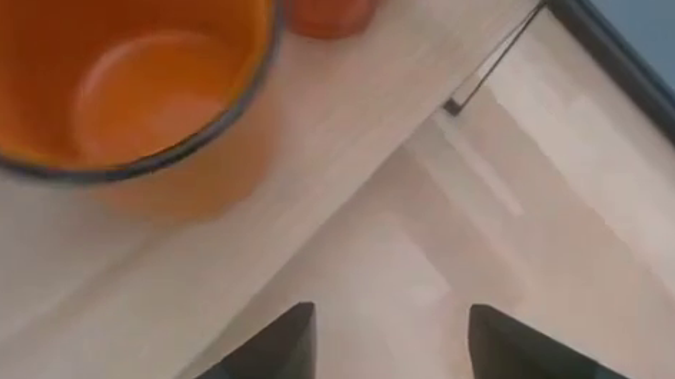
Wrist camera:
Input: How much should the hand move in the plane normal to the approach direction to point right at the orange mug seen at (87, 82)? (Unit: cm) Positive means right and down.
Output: [-13.0, -5.4]
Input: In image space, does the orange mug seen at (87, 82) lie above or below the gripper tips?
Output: above
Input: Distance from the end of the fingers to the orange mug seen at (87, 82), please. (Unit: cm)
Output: 18.7
